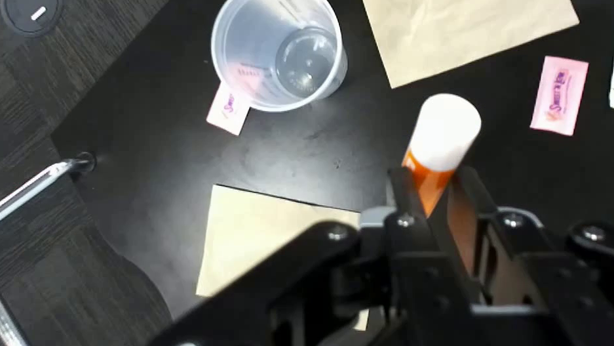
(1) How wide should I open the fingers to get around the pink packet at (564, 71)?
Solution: 0.035 m
